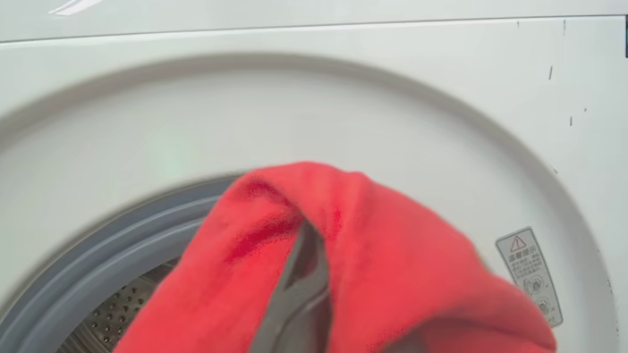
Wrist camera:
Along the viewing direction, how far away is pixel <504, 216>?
0.272 m.
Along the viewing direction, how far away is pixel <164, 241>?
0.233 m.
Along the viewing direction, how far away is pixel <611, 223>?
0.268 m.
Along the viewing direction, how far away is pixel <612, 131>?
0.256 m.
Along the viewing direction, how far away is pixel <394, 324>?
0.068 m.
